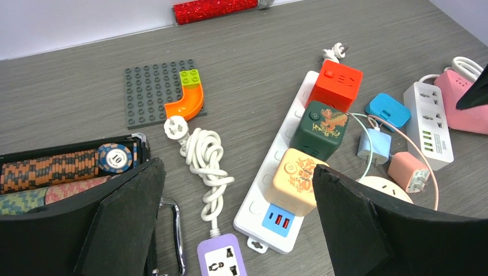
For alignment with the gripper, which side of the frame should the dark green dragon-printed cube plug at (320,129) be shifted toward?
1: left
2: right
1: left

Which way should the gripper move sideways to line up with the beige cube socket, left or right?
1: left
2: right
2: right

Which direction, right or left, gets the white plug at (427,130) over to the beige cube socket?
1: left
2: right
1: left

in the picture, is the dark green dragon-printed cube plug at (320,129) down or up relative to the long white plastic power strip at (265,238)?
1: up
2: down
1: up

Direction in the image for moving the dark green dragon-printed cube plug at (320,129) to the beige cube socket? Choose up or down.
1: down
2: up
1: down

